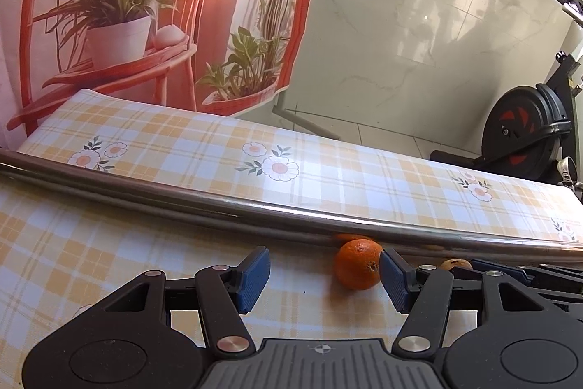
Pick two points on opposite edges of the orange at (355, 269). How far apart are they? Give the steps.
True size ≈ 3.7 cm
Edge pixels: (354, 289), (359, 239)
Apparent size = √((359 − 354)² + (289 − 239)²) = 50 px
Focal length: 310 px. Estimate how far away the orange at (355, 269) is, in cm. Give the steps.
Distance = focal length × true size ÷ apparent size = 310 × 3.7 ÷ 50 = 22.9 cm
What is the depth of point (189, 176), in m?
0.27
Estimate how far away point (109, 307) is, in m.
0.07
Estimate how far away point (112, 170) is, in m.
0.25
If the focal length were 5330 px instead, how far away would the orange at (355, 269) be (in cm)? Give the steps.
Distance = focal length × true size ÷ apparent size = 5330 × 3.7 ÷ 50 = 394.4 cm
